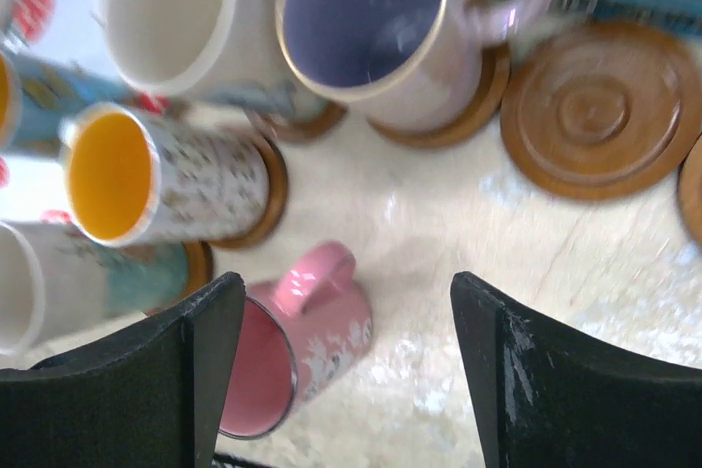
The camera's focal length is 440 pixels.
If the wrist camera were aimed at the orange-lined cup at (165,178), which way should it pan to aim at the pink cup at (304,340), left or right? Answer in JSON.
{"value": "right"}
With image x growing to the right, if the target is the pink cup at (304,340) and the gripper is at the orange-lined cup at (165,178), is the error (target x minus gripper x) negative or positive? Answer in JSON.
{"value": "positive"}
